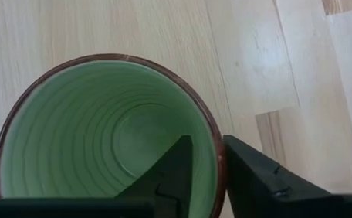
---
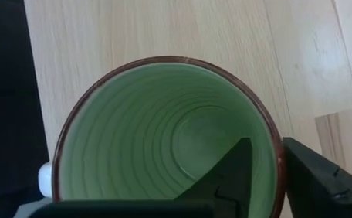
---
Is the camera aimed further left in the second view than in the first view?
yes
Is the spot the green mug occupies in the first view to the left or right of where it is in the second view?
left
